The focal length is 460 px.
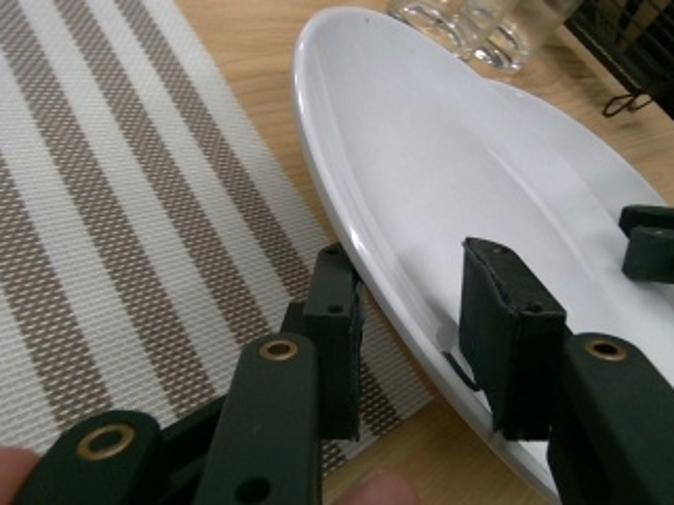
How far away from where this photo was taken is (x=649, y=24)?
36.2 cm

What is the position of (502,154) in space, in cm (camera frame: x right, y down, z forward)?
(8.6, -5.1, 23.0)

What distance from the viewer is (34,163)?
0.461 ft

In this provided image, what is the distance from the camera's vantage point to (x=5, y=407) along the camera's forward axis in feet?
0.35

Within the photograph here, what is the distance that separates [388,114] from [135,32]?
0.352ft

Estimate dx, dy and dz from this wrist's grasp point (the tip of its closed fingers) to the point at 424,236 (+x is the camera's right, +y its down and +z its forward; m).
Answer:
(0.013, -0.013, 0.049)

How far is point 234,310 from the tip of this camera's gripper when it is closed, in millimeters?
57

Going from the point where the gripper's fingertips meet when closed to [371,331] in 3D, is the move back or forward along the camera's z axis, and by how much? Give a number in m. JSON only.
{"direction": "forward", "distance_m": 0.042}

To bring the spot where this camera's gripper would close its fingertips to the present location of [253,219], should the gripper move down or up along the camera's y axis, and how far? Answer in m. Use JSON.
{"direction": "up", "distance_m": 0.019}

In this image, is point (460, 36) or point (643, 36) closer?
point (460, 36)

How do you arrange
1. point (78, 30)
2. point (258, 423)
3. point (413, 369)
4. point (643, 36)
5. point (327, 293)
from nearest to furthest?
point (258, 423), point (327, 293), point (413, 369), point (78, 30), point (643, 36)

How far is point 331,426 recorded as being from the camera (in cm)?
7.8

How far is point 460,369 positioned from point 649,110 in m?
0.48

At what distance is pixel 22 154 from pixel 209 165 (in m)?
0.05

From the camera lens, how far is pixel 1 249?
123 millimetres

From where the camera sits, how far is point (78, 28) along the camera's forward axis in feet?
0.58

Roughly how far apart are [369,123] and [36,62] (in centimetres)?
11.5

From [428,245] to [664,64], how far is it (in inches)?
14.85

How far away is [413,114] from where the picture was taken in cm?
19.3

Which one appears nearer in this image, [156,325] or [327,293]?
[327,293]

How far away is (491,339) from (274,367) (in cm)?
3.9

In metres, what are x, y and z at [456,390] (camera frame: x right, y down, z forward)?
(0.022, 0.026, 0.084)

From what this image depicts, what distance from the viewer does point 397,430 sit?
13.9cm

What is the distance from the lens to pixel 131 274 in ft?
0.44

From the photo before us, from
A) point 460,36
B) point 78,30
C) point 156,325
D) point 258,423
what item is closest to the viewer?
point 258,423

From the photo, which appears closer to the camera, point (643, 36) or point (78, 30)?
point (78, 30)

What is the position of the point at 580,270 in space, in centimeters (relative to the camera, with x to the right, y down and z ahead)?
(11.6, 0.9, 21.0)
